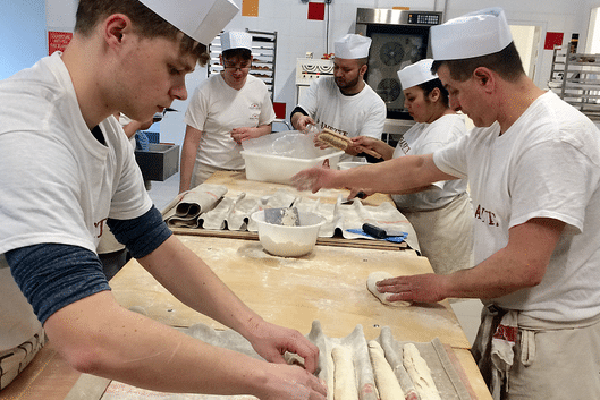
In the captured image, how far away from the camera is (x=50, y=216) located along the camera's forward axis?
643 millimetres

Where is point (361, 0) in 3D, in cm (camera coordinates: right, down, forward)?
(70, -229, 568)

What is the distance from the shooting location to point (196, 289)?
1.08m

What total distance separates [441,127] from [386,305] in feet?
3.88

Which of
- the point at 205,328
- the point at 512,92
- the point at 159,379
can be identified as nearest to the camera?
the point at 159,379

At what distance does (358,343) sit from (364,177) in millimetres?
1087

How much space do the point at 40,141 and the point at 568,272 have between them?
123cm

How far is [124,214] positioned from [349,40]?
244 centimetres

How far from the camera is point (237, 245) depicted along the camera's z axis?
5.66 ft

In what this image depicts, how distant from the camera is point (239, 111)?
3.15 metres

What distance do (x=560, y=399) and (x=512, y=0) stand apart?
17.6 feet

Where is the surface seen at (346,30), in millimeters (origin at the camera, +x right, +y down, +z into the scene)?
(537, -1964, 5728)

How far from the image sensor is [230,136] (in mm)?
3127

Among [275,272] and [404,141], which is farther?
[404,141]

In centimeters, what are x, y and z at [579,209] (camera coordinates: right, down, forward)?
(65, 2, 116)

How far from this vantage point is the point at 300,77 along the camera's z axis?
17.4ft

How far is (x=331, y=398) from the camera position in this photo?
35.6 inches

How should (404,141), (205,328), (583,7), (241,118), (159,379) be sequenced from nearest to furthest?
1. (159,379)
2. (205,328)
3. (404,141)
4. (241,118)
5. (583,7)

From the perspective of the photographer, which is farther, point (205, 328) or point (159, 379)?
point (205, 328)

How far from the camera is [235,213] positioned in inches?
80.4

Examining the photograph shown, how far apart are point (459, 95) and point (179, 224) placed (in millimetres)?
1100

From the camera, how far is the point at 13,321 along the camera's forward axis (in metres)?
0.89
